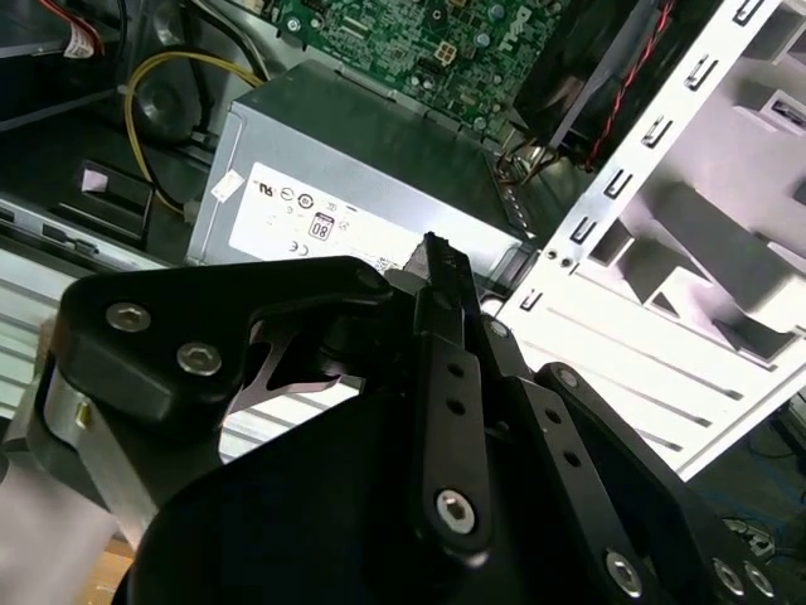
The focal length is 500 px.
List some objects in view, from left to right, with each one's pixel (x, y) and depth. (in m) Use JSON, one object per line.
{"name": "yellow cable", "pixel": [158, 59], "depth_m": 0.283}
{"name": "silver power supply unit", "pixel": [311, 161], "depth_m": 0.204}
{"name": "green circuit board", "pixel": [466, 61], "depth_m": 0.309}
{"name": "open metal computer case", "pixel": [635, 209], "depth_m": 0.367}
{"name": "red cable", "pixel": [663, 22], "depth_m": 0.165}

